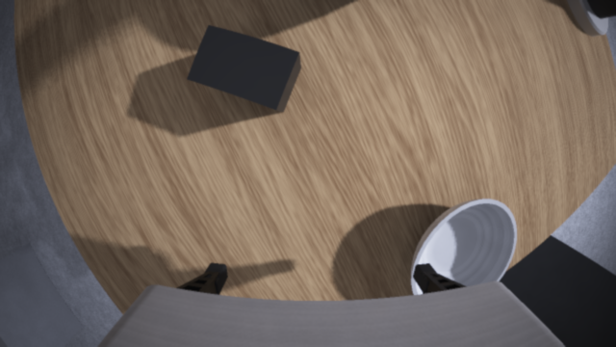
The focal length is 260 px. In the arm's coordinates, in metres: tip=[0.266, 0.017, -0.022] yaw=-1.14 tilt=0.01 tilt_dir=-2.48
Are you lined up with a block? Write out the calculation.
Block: at (246, 67)
Going straight down, the gripper lands at: (318, 237)
Gap right in the picture ~ -0.039 m
Gap up in the picture ~ 0.105 m
Picture right, in the arm's axes = (cos(yaw), sin(yaw)) = (cos(-1.14), sin(-1.14)) = (0.418, -0.909)
Picture up, in the arm's axes = (-sin(yaw), cos(yaw)) = (0.909, 0.418)
Move = gap right * picture right + gap up * picture up = -0.039 * (0.418, -0.909) + 0.105 * (0.909, 0.418) = (0.079, 0.079) m
Goal = tip + move = (0.266, 0.017) + (0.079, 0.079) = (0.345, 0.096) m
Distance to move = sqrt(0.079**2 + 0.079**2) = 0.112 m
Lined up (within 0.02 m)? 0.112 >= 0.02, so no
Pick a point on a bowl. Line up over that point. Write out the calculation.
Bowl: at (469, 243)
Going straight down, the gripper lands at: (318, 237)
Gap right in the picture ~ 0.123 m
Gap up in the picture ~ -0.009 m
Picture right, in the arm's axes = (cos(yaw), sin(yaw)) = (cos(-1.14), sin(-1.14)) = (0.418, -0.909)
Picture up, in the arm's axes = (-sin(yaw), cos(yaw)) = (0.909, 0.418)
Move = gap right * picture right + gap up * picture up = 0.123 * (0.418, -0.909) + (-0.009) * (0.909, 0.418) = (0.043, -0.116) m
Goal = tip + move = (0.266, 0.017) + (0.043, -0.116) = (0.309, -0.099) m
Distance to move = sqrt(0.043**2 + (-0.116)**2) = 0.124 m
Lined up already (within 0.02 m)? 0.124 >= 0.02, so no
